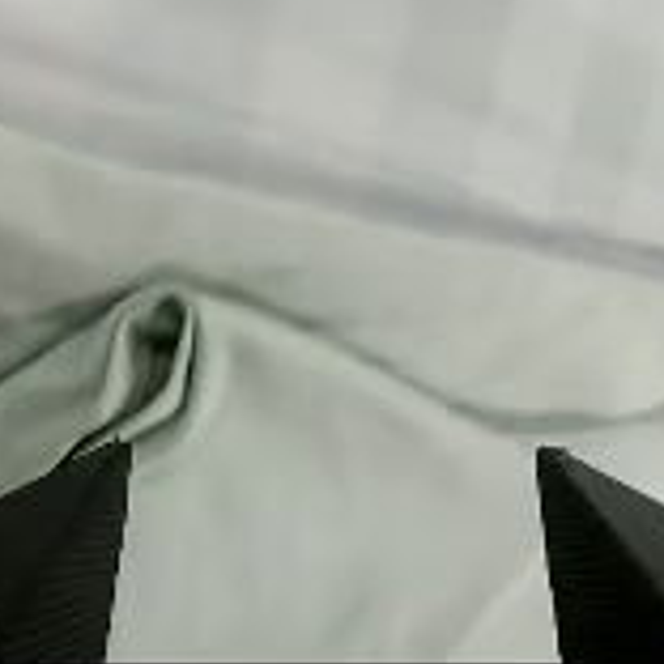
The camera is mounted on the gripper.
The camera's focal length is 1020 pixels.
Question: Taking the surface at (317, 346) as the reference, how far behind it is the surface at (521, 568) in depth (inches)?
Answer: 3.5 inches

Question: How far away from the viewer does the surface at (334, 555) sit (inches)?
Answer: 10.8 inches

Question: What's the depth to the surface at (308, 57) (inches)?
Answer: 9.0 inches

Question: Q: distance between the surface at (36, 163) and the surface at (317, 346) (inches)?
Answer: 3.4 inches

